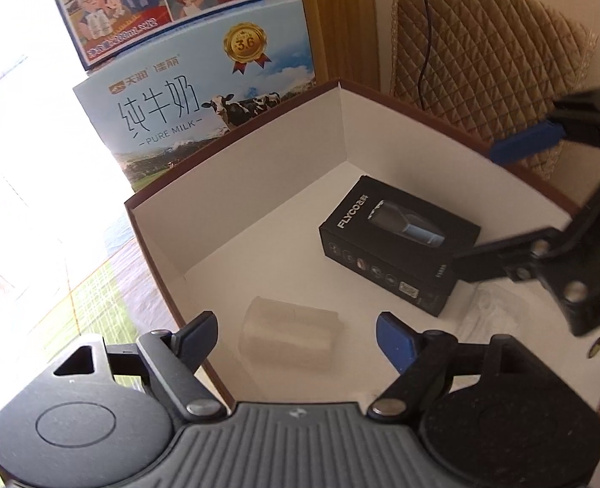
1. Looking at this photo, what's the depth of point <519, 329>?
About 21.3cm
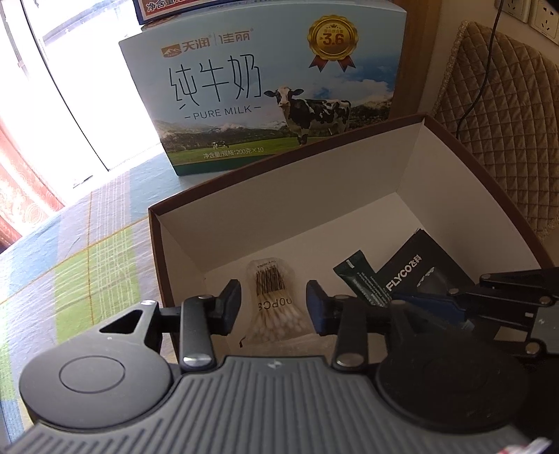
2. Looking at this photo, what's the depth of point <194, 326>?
About 7.9cm
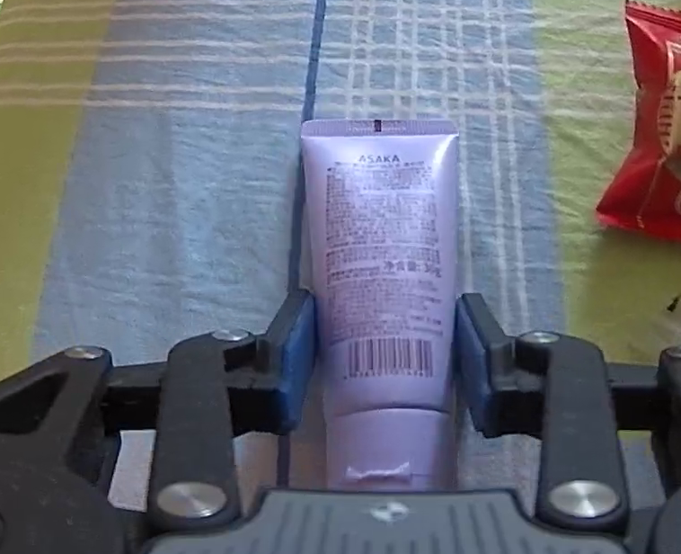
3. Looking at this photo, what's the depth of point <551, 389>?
About 8.5cm
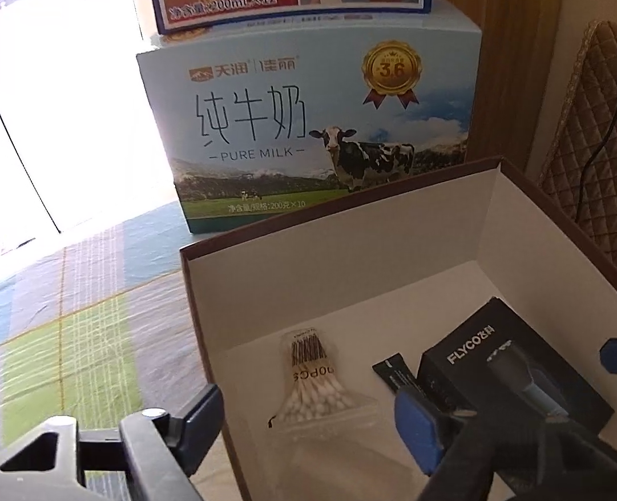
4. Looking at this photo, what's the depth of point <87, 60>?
About 115.2cm
